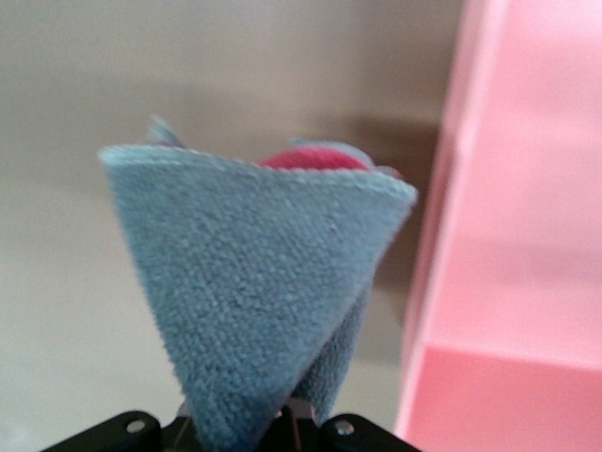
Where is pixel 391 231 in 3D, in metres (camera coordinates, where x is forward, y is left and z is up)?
(0.151, -0.031, -0.002)

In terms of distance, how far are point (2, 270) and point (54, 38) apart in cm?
24.9

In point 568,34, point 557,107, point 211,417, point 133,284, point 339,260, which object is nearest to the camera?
point 211,417

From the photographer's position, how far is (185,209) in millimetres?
128

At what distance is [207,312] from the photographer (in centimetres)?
11.9

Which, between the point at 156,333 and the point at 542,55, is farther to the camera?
the point at 156,333

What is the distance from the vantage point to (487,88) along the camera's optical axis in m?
0.255

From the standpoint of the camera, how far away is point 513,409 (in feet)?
1.060

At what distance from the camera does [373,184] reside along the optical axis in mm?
141

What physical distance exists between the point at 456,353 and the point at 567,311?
0.089m

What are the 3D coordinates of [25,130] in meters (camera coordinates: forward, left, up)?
(0.321, 0.211, 0.073)

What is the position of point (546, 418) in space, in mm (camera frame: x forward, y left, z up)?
(318, -176, -139)

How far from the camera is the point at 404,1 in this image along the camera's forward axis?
23.9cm

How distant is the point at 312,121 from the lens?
0.931 ft

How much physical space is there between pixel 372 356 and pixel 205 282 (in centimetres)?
30.1

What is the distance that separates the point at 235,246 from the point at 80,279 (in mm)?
335

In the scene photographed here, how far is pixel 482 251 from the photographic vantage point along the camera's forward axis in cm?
31.4

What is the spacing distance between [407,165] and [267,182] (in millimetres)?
178

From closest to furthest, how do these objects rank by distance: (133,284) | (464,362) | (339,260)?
1. (339,260)
2. (464,362)
3. (133,284)

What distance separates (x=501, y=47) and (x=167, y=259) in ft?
0.724

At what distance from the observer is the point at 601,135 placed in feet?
0.853

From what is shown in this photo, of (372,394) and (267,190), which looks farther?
(372,394)

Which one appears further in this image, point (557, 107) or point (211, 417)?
point (557, 107)
